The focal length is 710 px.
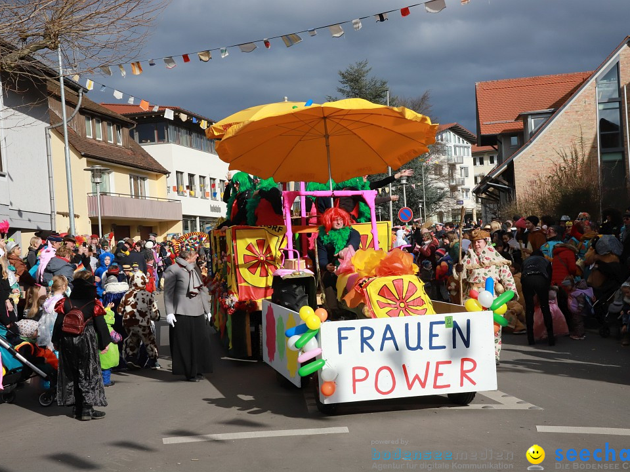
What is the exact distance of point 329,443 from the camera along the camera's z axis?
18.9 ft

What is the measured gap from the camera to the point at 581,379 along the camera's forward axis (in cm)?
819

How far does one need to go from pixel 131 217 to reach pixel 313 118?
34977 millimetres

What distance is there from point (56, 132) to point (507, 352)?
1185 inches

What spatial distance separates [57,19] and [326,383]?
305 inches

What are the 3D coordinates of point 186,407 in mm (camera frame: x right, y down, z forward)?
(-1388, 1847, 7632)

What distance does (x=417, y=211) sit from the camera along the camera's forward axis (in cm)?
5786

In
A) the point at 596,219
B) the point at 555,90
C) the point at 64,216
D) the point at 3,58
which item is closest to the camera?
the point at 3,58

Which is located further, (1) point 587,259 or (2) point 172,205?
(2) point 172,205

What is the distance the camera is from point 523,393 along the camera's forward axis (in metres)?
7.50

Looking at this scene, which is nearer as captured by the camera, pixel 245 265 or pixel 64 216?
pixel 245 265

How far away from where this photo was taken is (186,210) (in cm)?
5119

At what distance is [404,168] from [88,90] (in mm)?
38188

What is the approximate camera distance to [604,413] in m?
6.50

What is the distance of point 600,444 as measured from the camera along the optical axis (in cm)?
546

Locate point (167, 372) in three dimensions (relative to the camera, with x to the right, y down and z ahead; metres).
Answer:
(-2.16, 1.99, 10.35)

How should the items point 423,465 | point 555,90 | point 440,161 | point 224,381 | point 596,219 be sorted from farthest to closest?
point 440,161 > point 555,90 > point 596,219 > point 224,381 > point 423,465

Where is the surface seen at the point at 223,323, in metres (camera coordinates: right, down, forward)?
(-1.50, 1.44, 11.62)

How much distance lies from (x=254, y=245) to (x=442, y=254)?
6897 millimetres

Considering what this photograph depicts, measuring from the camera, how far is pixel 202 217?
54398mm

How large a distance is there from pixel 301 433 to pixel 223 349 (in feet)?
20.3

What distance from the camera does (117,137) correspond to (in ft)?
141

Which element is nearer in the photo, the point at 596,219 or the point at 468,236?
the point at 468,236
